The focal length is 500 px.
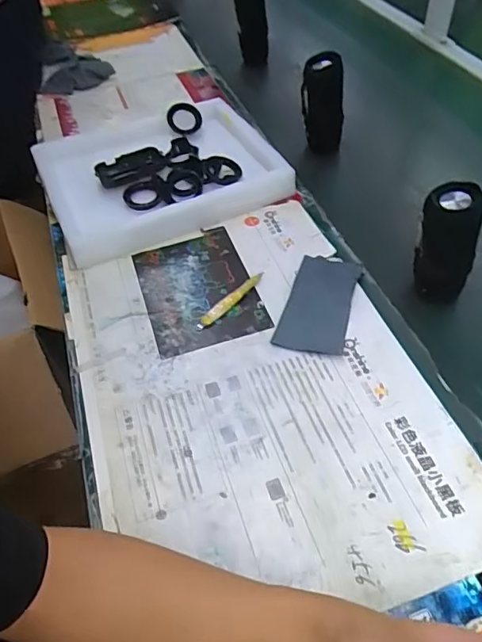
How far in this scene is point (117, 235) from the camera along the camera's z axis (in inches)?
29.73

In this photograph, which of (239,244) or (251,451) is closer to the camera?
(251,451)

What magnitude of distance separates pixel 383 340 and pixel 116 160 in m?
0.516

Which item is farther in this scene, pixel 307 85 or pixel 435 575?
pixel 307 85

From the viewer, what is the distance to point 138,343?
2.039ft

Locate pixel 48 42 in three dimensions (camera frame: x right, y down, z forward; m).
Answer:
(-0.433, -0.628, 1.132)

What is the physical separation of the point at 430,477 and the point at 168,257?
17.48 inches

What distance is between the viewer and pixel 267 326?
0.627 m

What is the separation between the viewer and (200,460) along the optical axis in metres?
0.513

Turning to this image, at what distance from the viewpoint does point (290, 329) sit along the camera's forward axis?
615mm

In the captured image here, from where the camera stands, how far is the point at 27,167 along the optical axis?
126.9 centimetres

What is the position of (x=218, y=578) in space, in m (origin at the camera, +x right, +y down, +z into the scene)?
(-0.017, 0.198, 0.387)

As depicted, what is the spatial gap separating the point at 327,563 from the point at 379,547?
50 mm

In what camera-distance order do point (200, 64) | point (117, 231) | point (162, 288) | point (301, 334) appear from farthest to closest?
point (200, 64) > point (117, 231) > point (162, 288) > point (301, 334)

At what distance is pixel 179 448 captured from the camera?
0.525 m

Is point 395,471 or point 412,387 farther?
point 412,387

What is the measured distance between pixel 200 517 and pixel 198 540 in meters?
0.021

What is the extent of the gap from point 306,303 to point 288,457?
21.3 cm

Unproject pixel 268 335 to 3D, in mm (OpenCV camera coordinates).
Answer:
(34, 18, 616)

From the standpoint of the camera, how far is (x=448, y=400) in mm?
537

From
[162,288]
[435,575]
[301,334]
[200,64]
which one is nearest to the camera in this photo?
[435,575]

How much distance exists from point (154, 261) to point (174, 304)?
0.089 metres

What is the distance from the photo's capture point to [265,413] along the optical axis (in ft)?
1.793
